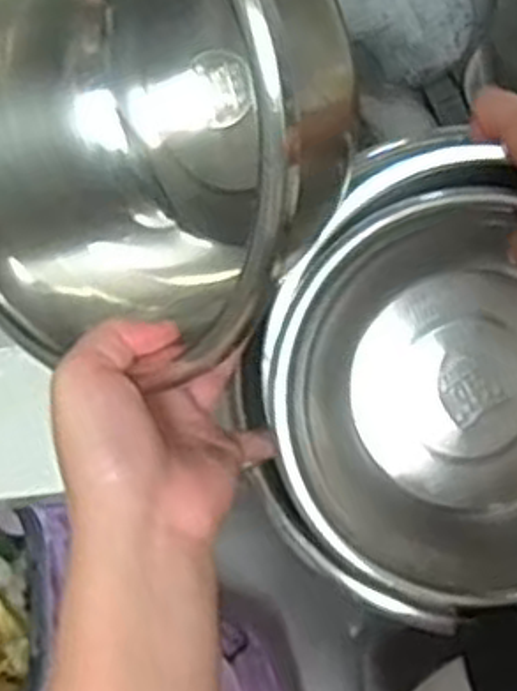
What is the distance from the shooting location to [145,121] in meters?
0.53

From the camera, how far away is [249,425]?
0.51m

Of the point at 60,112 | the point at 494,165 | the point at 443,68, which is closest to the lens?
the point at 494,165

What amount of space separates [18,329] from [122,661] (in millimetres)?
162

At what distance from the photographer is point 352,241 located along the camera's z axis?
47.7 centimetres

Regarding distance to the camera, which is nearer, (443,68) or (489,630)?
(489,630)

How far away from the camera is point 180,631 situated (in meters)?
0.40

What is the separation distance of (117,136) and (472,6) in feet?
1.38

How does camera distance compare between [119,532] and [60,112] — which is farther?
[60,112]

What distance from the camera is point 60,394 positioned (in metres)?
0.42

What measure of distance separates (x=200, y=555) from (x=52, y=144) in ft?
0.73

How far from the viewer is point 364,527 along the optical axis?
1.610 ft

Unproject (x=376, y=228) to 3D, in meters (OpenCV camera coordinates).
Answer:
(0.055, -0.055, 0.477)

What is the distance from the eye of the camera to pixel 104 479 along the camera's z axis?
40.7 cm

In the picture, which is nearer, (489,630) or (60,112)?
(489,630)

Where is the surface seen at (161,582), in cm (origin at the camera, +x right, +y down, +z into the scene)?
(-3.5, 8.7, 40.2)

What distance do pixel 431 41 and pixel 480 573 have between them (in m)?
0.49

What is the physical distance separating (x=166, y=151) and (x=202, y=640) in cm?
23.8

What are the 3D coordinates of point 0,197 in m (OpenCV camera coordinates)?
(-0.124, -0.073, 0.516)

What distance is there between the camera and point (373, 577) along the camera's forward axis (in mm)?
481

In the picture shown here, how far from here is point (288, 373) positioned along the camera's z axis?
48.5cm

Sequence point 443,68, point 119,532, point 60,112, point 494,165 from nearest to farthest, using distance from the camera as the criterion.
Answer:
point 119,532
point 494,165
point 60,112
point 443,68

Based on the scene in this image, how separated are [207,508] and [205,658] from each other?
0.184 ft
